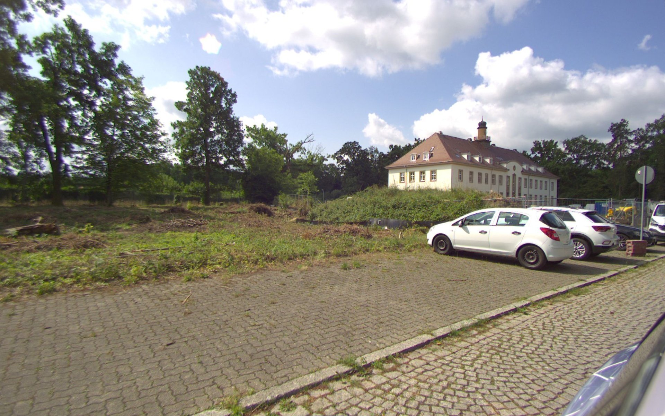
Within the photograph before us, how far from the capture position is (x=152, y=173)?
4031 cm

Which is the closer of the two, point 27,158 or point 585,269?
point 585,269

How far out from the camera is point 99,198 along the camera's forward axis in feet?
148

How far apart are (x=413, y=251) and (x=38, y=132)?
142 feet

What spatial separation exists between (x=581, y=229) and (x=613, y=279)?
303 centimetres

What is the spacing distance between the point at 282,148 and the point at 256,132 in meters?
6.78

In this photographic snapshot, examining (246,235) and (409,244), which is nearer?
(409,244)

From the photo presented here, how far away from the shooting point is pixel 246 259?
7918mm

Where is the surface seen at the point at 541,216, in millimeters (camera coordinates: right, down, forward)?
(5348, 290, 8601)

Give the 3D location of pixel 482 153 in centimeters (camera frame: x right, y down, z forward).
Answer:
(3234, -1010, 7199)

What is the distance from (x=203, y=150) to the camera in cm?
5751

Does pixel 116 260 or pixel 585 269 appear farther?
pixel 585 269

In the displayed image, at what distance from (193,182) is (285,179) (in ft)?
54.9

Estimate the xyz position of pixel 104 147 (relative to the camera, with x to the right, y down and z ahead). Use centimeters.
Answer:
(-2604, -632, 4006)

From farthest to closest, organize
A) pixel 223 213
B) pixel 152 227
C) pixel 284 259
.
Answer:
pixel 223 213 → pixel 152 227 → pixel 284 259

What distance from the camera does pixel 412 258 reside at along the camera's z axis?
9355mm

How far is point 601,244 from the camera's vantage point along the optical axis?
393 inches

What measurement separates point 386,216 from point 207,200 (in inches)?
1495

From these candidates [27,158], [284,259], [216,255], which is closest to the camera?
[216,255]

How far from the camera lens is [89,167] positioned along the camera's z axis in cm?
3773

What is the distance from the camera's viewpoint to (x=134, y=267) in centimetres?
654

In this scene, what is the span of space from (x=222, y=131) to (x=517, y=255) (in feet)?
164

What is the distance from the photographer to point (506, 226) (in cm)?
910
